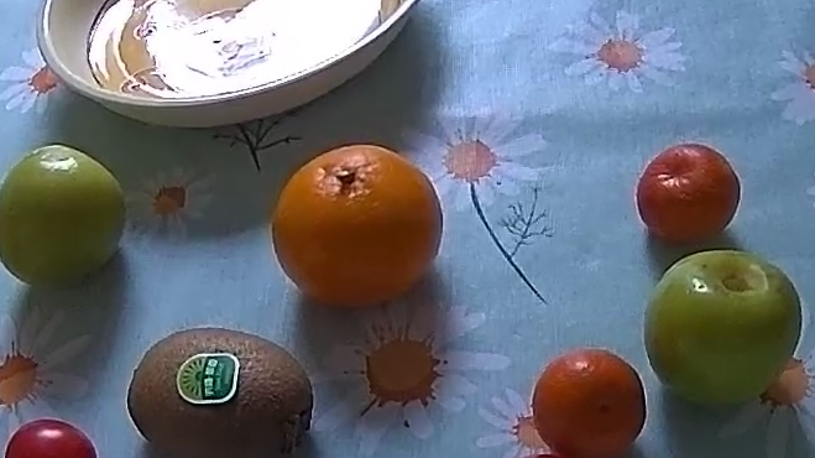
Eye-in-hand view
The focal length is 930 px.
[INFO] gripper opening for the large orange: 6.0 cm
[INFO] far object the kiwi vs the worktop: The worktop
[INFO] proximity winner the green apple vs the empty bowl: The green apple
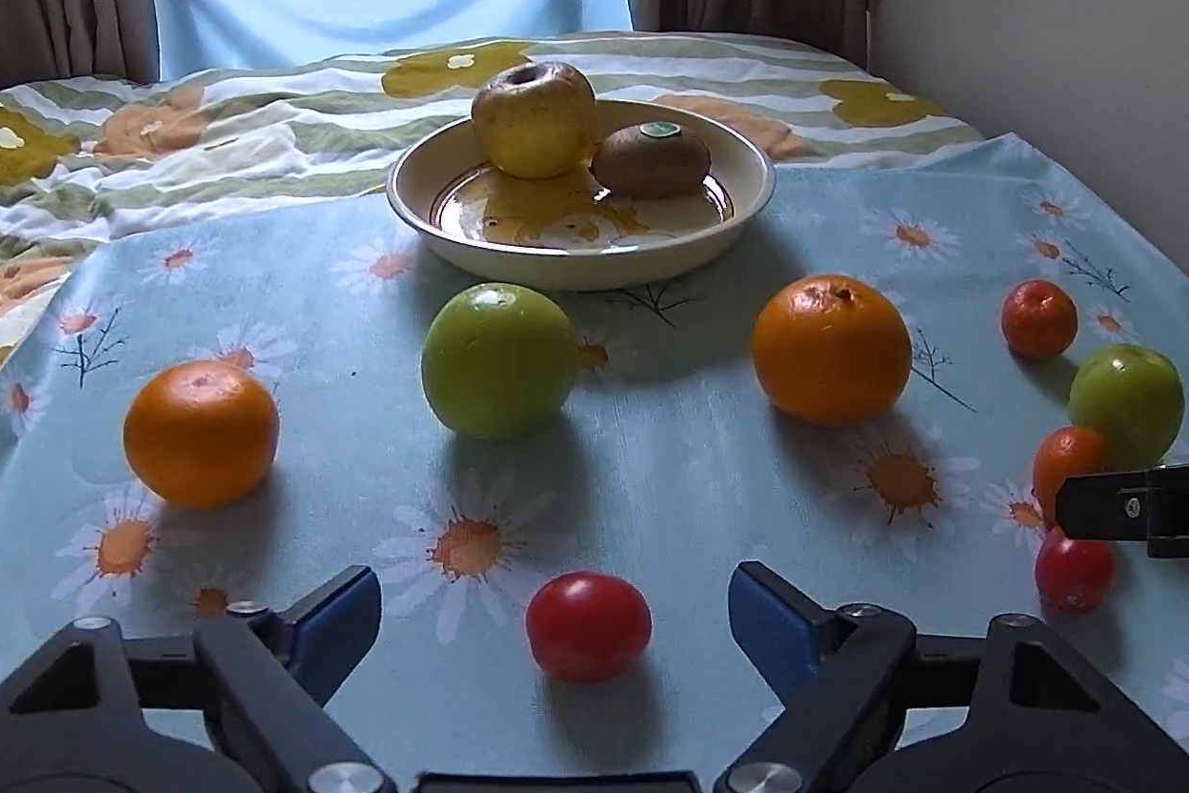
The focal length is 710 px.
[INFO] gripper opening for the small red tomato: 3.4 cm
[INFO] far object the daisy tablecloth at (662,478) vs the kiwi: The kiwi
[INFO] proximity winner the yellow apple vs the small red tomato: The small red tomato
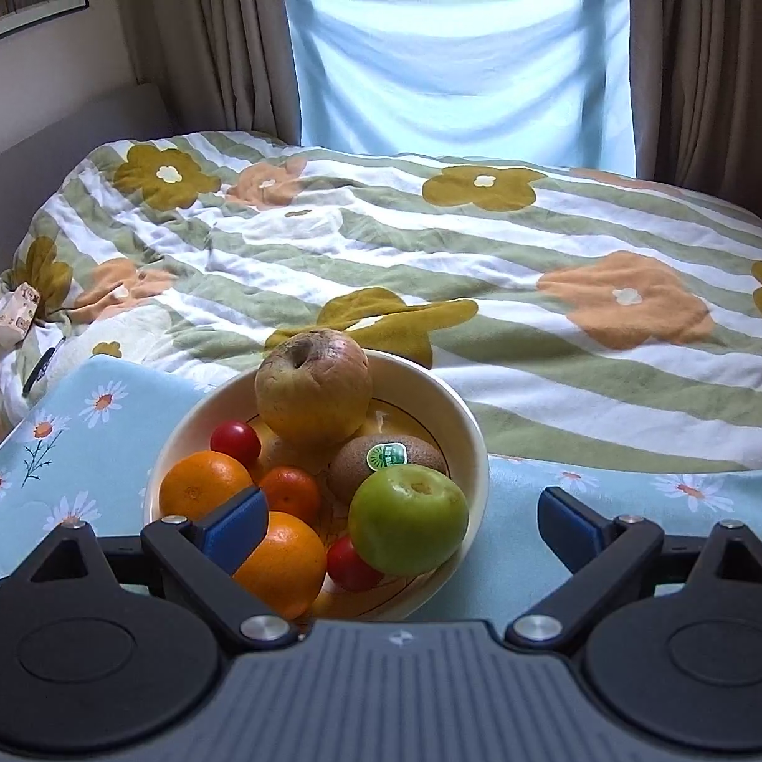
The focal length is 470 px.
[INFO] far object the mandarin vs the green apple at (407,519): The mandarin
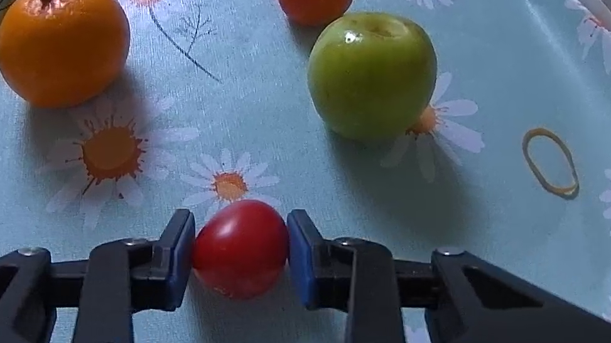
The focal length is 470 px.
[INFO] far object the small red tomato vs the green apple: The green apple
